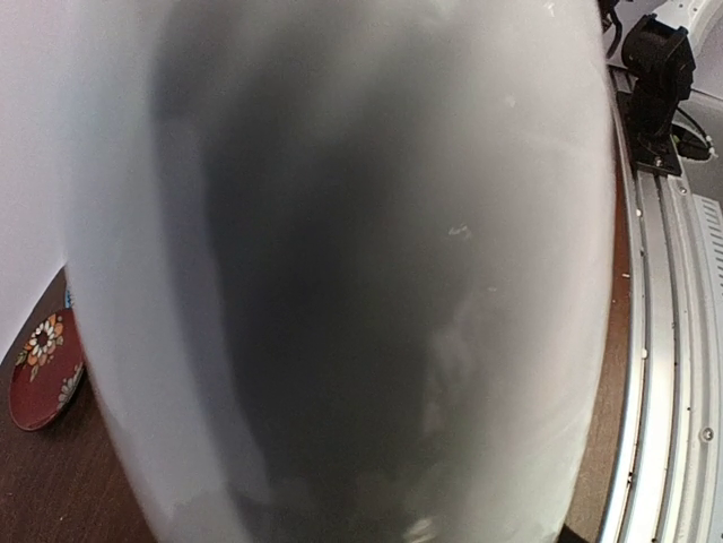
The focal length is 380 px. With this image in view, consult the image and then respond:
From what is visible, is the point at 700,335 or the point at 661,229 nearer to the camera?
the point at 700,335

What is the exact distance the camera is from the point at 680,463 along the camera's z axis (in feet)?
0.616

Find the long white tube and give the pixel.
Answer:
(339,272)

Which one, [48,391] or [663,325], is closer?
[663,325]

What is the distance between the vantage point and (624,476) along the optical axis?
197mm

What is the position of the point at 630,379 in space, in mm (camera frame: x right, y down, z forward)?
(197, 73, 235)

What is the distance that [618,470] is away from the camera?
20.1 centimetres

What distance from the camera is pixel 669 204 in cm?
32.0

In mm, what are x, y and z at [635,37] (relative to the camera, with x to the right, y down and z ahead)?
(311, -288, 307)

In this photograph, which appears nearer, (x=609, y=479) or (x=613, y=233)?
(x=609, y=479)

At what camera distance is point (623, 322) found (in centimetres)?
26.3

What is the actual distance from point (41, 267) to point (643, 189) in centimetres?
82.5

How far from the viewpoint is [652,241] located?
300 mm

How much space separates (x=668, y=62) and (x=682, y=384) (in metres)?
0.342

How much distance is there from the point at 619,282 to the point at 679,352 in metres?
0.082

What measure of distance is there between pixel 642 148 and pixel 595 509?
0.401 metres

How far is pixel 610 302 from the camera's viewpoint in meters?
0.276

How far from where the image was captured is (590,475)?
0.673ft
